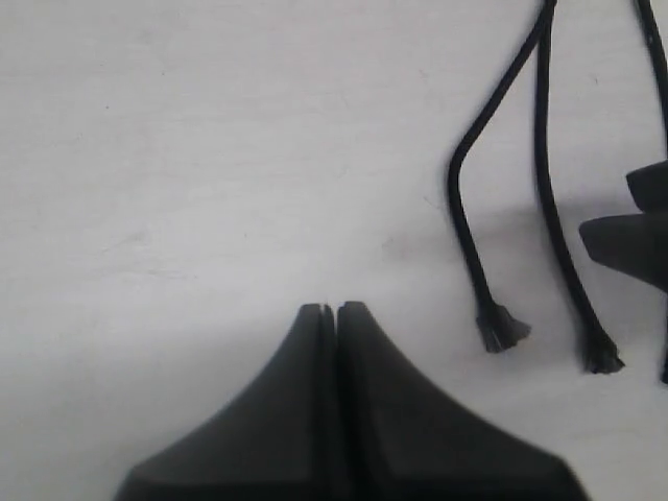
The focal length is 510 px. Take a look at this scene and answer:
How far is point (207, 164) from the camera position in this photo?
281 millimetres

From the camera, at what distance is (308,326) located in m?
0.102

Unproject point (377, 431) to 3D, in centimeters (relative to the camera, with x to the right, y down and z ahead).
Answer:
(0.6, 2.6, 6.5)

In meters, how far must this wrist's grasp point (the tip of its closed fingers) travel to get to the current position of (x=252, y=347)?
0.158

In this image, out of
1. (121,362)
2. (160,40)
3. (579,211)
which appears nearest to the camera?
(121,362)

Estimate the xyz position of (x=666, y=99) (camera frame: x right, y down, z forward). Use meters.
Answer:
(0.215, -0.082, 0.333)

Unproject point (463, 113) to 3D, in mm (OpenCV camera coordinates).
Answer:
(80, -69, 312)

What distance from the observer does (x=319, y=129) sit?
0.295m

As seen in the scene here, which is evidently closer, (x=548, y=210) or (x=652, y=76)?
(x=548, y=210)

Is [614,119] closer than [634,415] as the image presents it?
No

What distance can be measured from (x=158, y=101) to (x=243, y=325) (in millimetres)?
130

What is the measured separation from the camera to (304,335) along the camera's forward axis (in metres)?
0.098

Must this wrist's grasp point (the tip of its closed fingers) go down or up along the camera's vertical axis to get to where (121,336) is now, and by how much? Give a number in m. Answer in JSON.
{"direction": "down", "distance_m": 0.023}

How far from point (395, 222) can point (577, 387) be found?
0.139 metres

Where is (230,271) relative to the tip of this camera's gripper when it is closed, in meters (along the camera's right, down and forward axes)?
(-0.056, -0.008, 0.154)

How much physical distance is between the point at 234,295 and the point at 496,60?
0.214m

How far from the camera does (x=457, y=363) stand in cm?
28.5

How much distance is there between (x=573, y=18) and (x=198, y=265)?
282 mm

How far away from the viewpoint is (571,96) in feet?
1.069

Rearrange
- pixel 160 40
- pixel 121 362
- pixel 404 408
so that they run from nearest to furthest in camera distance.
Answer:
1. pixel 404 408
2. pixel 121 362
3. pixel 160 40

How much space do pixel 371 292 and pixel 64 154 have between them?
178 millimetres

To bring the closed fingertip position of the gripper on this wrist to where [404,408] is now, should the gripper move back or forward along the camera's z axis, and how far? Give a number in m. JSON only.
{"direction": "back", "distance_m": 0.048}

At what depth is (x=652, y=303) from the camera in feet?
1.020

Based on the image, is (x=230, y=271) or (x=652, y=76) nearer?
(x=230, y=271)

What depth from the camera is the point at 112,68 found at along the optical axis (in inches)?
11.07

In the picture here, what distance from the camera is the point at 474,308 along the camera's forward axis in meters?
0.292
